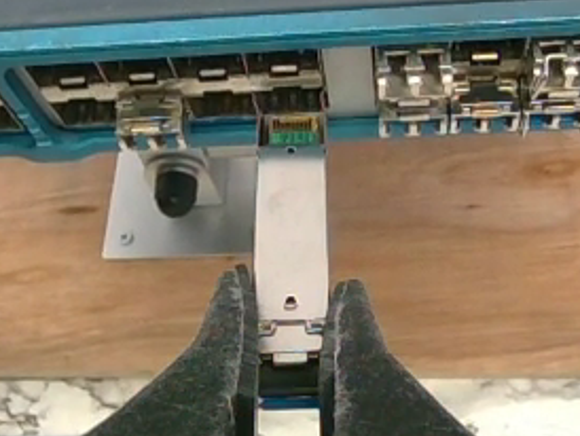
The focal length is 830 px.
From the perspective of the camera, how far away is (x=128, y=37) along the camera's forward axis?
152 millimetres

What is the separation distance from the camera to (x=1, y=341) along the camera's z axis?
1.515ft

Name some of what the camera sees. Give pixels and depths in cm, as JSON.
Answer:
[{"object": "wooden board", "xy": [464, 248], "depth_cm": 43.9}, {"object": "plug", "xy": [291, 231], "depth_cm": 15.0}]

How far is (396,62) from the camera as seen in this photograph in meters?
0.159

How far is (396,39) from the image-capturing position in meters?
0.150

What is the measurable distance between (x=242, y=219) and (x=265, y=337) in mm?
337

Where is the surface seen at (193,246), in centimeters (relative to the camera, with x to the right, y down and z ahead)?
(-5.3, 1.5, 46.5)

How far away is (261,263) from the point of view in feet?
0.480

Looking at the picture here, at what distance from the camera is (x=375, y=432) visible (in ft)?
0.270

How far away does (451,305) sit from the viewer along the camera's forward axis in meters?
0.426

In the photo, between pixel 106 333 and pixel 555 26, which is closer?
pixel 555 26

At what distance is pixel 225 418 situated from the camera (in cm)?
8.8

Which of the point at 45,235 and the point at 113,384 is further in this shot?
the point at 45,235

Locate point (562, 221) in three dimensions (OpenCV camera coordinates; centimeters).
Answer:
(14.5, 0.2, 43.5)

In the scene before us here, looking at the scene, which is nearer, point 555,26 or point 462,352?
point 555,26

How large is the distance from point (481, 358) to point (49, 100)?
0.295 meters

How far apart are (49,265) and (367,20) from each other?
366 mm

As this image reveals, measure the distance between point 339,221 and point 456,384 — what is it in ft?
0.352
